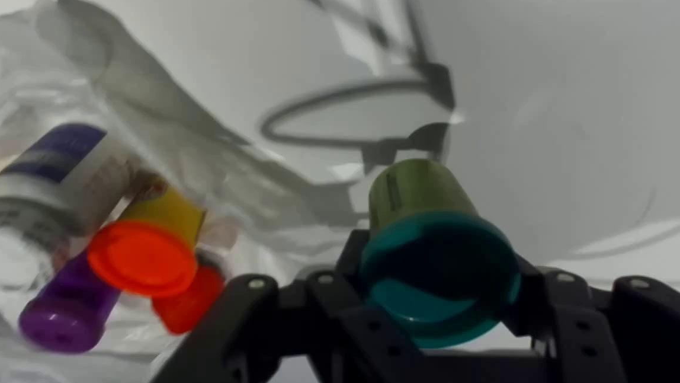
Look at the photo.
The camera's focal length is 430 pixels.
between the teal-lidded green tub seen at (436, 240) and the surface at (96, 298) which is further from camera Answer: The surface at (96, 298)
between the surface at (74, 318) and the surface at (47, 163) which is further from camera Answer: The surface at (74, 318)
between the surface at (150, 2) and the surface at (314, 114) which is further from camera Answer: The surface at (314, 114)
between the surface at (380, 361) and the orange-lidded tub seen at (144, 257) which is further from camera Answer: The orange-lidded tub seen at (144, 257)
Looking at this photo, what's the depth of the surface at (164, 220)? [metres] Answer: About 0.206 meters
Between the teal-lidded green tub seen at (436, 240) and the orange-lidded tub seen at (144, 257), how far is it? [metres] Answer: About 0.144 meters
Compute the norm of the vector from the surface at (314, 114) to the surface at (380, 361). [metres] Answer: About 0.160 meters
